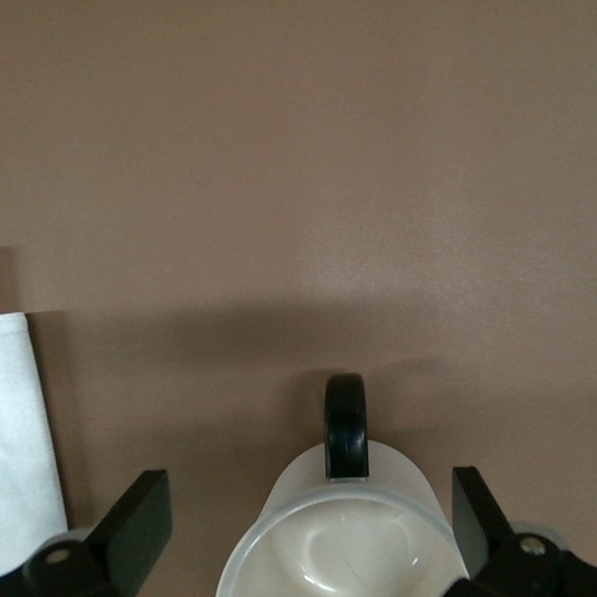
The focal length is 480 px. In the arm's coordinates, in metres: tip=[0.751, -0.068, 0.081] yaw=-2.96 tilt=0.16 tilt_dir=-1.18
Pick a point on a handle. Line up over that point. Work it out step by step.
Handle: pixel (345, 429)
Going straight down, the gripper lands at: (316, 460)
Offset right in the picture ≈ 0.011 m
Offset up in the picture ≈ 0.011 m
Picture right, in the arm's axes = (cos(yaw), sin(yaw)) = (cos(-2.96), sin(-2.96)) = (-0.984, -0.181)
Picture up, in the arm's axes = (-sin(yaw), cos(yaw)) = (0.181, -0.984)
Move = offset right × picture right + offset up × picture up = 0.011 × (-0.984, -0.181) + 0.011 × (0.181, -0.984) = (-0.009, -0.013) m
Target = tip + move = (0.751, -0.068) + (-0.009, -0.013) = (0.742, -0.081) m
Length of the move = √((-0.009)² + (-0.013)²) = 0.016 m
Lined up already (within 0.02 m)? 0.016 < 0.02, so yes
